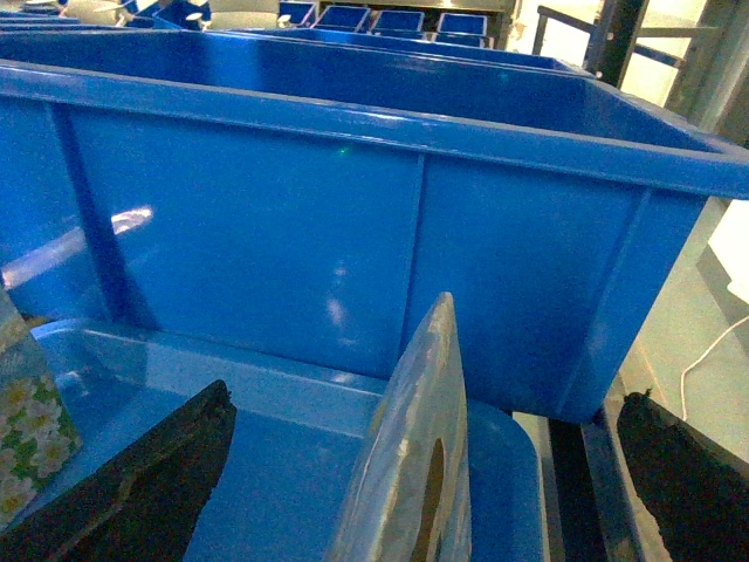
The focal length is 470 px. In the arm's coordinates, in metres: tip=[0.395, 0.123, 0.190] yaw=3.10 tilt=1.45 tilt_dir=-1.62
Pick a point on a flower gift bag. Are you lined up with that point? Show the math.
Flower gift bag: at (40, 439)
Going straight down, the gripper lands at: (425, 395)
Offset right in the picture ≈ -0.184 m
Offset up in the picture ≈ 0.073 m (as if seen from straight overhead; perspective puts the point's pixel below the landing spot)
Picture right, in the arm's axes = (cos(yaw), sin(yaw)) = (cos(3.10), sin(3.10)) = (-0.999, 0.042)
Picture up, in the arm's axes = (-sin(yaw), cos(yaw)) = (-0.042, -0.999)
Move = offset right × picture right + offset up × picture up = -0.184 × (-0.999, 0.042) + 0.073 × (-0.042, -0.999) = (0.181, -0.081) m
New position = tip + move = (0.395, 0.123) + (0.181, -0.081) = (0.576, 0.042) m
Length of the move = √(0.181² + (-0.081)²) = 0.198 m
Lined up (within 0.02 m)? 0.198 ≥ 0.02, so no
